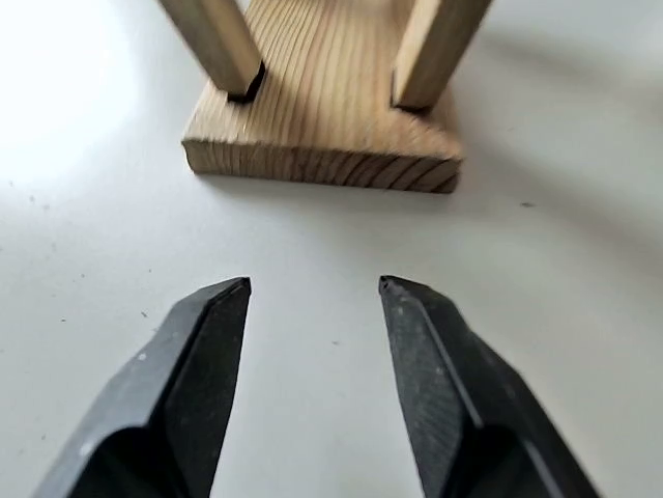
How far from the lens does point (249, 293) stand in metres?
0.098

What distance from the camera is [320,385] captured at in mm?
113

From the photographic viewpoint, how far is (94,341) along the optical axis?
12.5 centimetres

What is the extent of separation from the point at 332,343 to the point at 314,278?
0.029 m

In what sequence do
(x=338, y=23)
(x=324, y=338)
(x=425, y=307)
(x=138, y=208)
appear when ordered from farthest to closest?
(x=338, y=23) → (x=138, y=208) → (x=324, y=338) → (x=425, y=307)

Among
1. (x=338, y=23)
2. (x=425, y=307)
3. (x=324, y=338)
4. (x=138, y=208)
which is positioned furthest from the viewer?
(x=338, y=23)

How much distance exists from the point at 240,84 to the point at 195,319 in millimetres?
141

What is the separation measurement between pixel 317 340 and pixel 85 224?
0.421 feet

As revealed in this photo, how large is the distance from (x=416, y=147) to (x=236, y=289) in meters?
0.111

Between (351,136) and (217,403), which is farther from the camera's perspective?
(351,136)

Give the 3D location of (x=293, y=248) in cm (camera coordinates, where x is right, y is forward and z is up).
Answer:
(-1.5, 14.3, 0.9)

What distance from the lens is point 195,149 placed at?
0.519 feet

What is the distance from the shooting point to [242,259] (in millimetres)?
141

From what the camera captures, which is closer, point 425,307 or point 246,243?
point 425,307

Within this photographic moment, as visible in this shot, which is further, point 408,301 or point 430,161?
point 430,161

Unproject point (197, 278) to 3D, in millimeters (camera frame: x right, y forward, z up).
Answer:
(-56, 137, -5)

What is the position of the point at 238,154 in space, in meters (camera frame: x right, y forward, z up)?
(-0.044, 0.157, 0.056)

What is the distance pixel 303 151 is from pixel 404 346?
0.357 feet

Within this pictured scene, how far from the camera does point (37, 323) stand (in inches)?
5.08

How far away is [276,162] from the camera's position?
0.158 m

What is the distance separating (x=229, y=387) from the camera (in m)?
0.080

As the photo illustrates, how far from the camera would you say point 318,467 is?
10.1cm

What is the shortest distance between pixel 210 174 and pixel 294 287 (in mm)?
83
